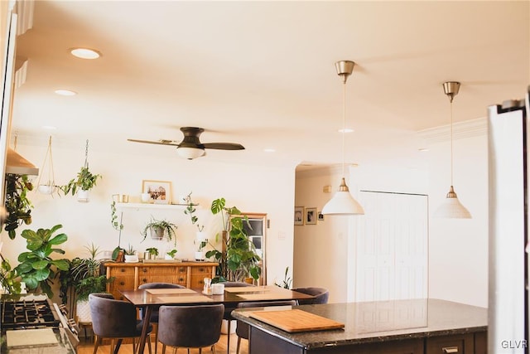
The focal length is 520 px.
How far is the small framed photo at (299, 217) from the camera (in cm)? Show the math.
Opposite edges: (299, 206), (299, 225)
True span ≈ 35.4 cm
Apparent span = 225 − 206 = 19 px
Depth = focal length × true span ÷ apparent span = 520 × 35.4 ÷ 19 = 968.8 cm
